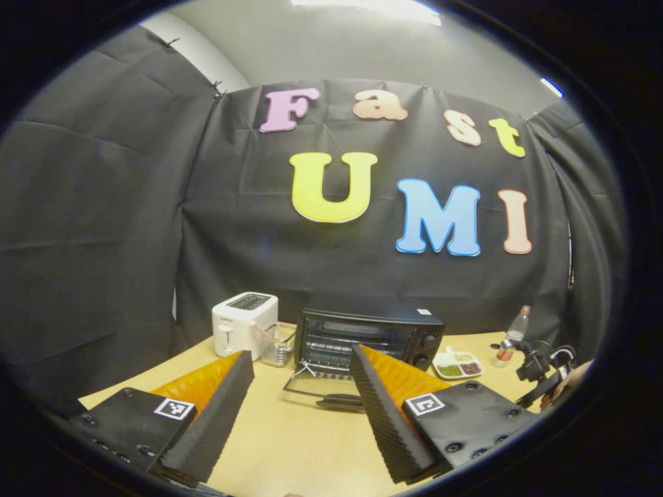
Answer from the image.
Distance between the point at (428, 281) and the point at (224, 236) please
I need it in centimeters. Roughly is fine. Around 89 cm.
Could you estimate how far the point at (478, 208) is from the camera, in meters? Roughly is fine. Close to 0.82 m.
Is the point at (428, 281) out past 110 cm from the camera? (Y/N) N.
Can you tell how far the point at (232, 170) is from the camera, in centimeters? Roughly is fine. Estimated at 89 cm.
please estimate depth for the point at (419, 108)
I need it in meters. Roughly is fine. Depth: 0.84 m.
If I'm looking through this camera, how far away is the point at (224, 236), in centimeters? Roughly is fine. Approximately 88 cm.
